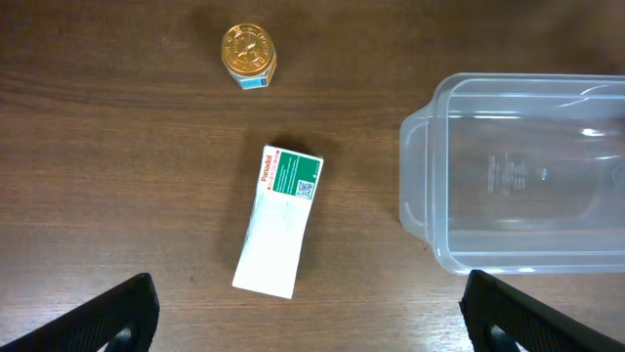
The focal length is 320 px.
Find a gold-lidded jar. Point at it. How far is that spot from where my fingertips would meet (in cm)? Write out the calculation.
Where the fingertips would meet: pixel (311, 289), depth ~ 9.5 cm
Gold-lidded jar: pixel (248, 56), depth ~ 24.1 cm
Ahead = object depth - fingertip depth = 24.1 - 9.5 = 14.6 cm
Right of the fingertips ~ -4.9 cm
Down from the fingertips ~ -12.5 cm
Total distance = sqrt(ahead**2 + right**2 + down**2) = sqrt(14.6**2 + (-4.9)**2 + (-12.5)**2) = 19.8 cm
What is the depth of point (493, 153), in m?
0.311
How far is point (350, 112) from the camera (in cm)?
30.0
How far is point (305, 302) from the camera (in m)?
0.296
